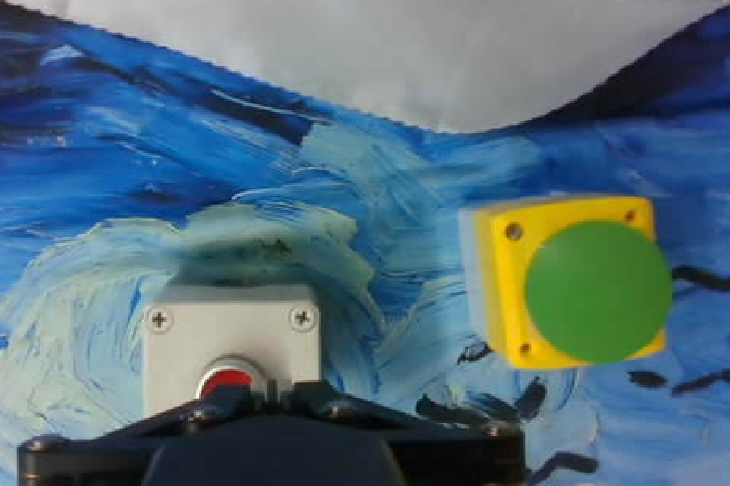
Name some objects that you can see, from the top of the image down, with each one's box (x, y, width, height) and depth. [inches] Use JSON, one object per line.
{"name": "yellow box with green button", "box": [460, 194, 213, 175], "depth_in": 11.7}
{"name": "white box with red button", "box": [142, 284, 179, 133], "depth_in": 11.7}

